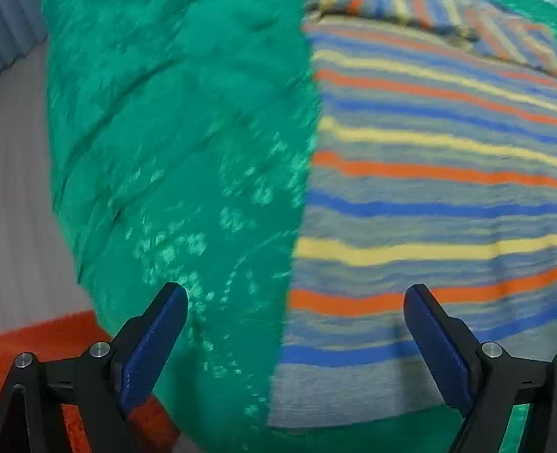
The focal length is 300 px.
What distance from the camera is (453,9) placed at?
23.2 cm

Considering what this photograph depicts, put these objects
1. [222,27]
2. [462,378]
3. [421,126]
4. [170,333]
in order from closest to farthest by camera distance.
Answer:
1. [462,378]
2. [170,333]
3. [421,126]
4. [222,27]

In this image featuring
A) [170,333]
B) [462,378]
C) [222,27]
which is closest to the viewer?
[462,378]

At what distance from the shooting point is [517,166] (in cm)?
14.0

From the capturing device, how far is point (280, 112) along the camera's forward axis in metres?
0.158

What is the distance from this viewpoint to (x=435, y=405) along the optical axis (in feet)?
0.336

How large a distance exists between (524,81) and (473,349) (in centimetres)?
26.2

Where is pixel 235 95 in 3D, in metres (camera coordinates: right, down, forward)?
(-0.026, -0.077, 0.164)

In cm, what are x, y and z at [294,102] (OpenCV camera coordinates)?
(0.9, -7.1, 16.1)

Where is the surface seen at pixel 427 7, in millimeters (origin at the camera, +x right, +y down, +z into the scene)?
(161, -236, 229)

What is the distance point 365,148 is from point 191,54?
5.74 inches

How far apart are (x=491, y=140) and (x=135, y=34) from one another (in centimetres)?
30.8

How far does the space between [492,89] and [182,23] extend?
0.893ft

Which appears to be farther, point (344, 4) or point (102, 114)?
point (344, 4)

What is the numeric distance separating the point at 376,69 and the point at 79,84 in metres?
0.233

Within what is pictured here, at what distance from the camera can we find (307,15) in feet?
0.738

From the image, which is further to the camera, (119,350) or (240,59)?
(240,59)

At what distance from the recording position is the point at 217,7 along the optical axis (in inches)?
9.20

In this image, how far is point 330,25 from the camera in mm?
207

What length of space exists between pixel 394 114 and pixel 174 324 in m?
0.155

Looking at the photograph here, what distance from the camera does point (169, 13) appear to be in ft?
0.758

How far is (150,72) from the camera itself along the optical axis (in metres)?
0.184
